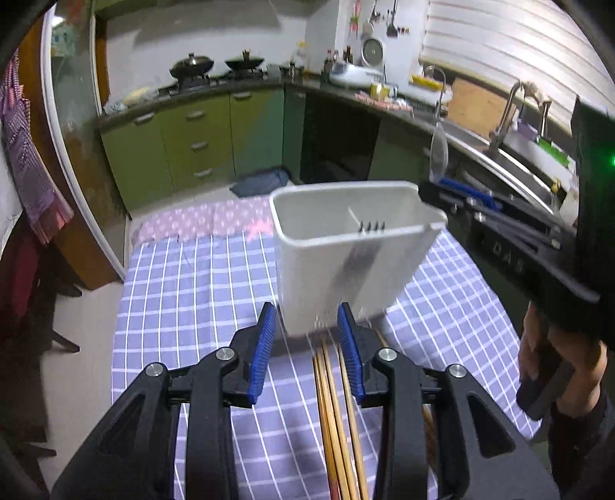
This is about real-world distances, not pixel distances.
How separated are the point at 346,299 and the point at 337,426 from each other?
0.136 metres

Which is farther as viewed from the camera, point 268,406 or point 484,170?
point 484,170

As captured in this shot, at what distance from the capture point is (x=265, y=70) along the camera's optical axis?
1613mm

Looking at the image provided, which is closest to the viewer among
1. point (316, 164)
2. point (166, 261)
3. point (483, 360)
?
point (483, 360)

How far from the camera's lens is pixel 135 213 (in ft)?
4.646

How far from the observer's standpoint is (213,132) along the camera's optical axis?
135.3 cm

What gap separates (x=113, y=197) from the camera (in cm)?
114.1

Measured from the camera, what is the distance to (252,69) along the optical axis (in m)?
1.364

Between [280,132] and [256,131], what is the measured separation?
0.639 ft

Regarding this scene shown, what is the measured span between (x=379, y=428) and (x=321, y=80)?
192.3 cm

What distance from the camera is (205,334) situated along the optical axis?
0.254 m

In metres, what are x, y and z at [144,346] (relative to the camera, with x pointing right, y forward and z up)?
(-0.200, 0.229, -0.118)

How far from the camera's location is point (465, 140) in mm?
712

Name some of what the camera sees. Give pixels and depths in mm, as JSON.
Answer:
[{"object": "holder", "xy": [346, 246], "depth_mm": 157}]

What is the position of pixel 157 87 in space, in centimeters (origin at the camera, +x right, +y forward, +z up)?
(-104.0, 111.5, 115.8)

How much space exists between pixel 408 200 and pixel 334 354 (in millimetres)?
185

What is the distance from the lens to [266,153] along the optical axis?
1709 millimetres

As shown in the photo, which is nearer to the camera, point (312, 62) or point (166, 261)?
point (166, 261)
